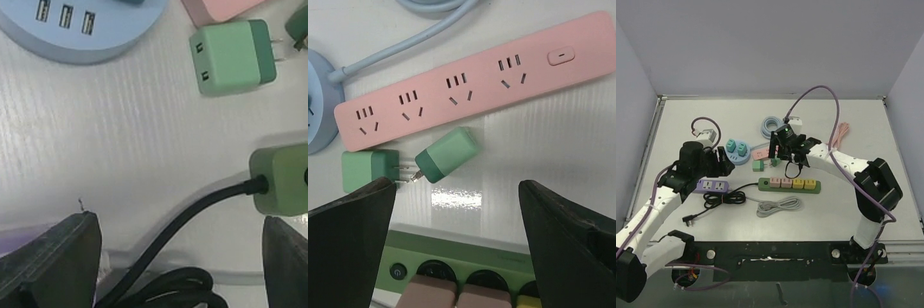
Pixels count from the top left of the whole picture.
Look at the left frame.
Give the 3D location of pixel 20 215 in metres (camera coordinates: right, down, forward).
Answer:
(-0.075, 0.035, 0.267)

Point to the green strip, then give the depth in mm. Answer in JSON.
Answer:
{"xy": [293, 196], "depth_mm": 289}

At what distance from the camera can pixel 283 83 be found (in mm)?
323

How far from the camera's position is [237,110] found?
0.311m

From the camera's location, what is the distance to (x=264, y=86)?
12.55 inches

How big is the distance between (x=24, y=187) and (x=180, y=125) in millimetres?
102

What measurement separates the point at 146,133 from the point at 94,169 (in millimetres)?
40

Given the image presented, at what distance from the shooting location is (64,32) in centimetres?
25.1

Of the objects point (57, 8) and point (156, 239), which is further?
point (156, 239)

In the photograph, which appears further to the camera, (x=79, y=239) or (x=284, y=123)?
(x=284, y=123)

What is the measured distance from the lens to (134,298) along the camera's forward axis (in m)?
0.261

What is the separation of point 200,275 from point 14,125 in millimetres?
138

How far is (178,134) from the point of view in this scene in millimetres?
298

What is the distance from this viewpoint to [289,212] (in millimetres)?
288

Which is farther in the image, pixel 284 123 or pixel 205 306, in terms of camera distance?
pixel 284 123

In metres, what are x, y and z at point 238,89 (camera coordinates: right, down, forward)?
(0.053, -0.040, 0.290)

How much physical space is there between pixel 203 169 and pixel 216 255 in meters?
0.057

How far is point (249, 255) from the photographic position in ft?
1.013
